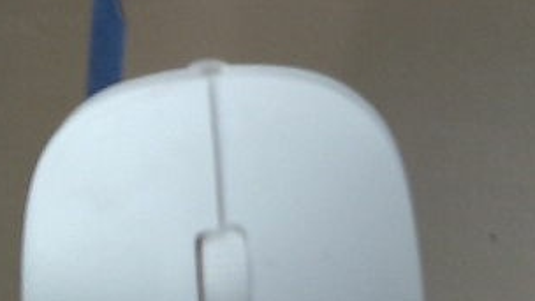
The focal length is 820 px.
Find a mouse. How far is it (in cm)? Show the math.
Location: (222, 289)
Edge pixels: (21, 276), (419, 276)
Span in the image = 419 - 21 = 398 px
Real span ≈ 6.0 cm
Depth = focal length · real span / span in the image = 820 · 6.0 / 398 = 12.4 cm
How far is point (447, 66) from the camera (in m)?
0.24
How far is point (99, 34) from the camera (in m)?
0.23
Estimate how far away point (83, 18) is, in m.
0.23
